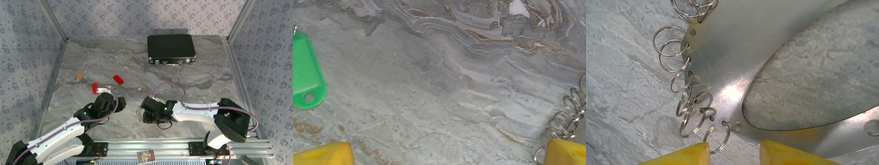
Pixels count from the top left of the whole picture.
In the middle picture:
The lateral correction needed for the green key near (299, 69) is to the left.
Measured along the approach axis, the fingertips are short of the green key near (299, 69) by 71 mm.
